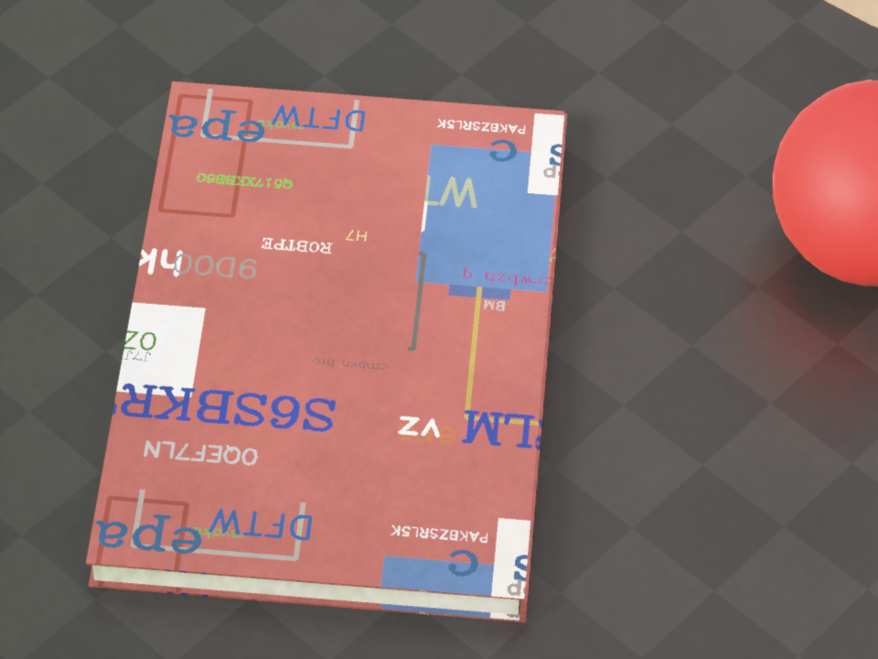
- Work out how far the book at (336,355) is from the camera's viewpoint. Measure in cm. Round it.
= 109
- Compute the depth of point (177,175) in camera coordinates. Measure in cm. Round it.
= 114
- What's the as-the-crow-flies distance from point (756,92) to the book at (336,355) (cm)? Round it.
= 19
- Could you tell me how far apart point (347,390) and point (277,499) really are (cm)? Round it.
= 5
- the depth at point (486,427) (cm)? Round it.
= 108
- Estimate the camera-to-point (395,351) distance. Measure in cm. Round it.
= 109
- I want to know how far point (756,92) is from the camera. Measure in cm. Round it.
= 118
